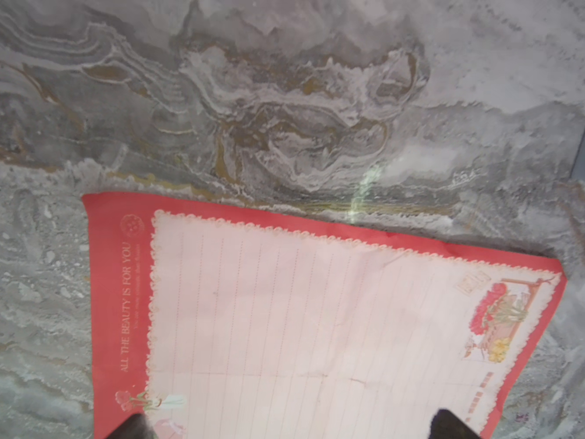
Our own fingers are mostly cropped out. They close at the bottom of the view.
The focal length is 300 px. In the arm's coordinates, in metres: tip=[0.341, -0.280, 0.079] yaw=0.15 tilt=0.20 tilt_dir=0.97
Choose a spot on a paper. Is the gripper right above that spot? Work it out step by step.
Paper: pixel (290, 338)
Where the gripper would land: (274, 318)
Error right in the image: about 0.009 m
Error up in the image: about -0.012 m
Image right, in the arm's axes = (cos(yaw), sin(yaw)) = (cos(0.15), sin(0.15)) = (0.989, 0.149)
Image up, in the arm's axes = (-sin(yaw), cos(yaw)) = (-0.149, 0.989)
Move = error right * image right + error up * image up = 0.009 * (0.989, 0.149) + (-0.012) * (-0.149, 0.989) = (0.011, -0.011) m
Target = tip + move = (0.341, -0.280) + (0.011, -0.011) = (0.352, -0.291) m
Distance to move = sqrt(0.011^2 + (-0.011)^2) = 0.016 m
Lined up (within 0.02 m)? 0.016 < 0.02, so yes
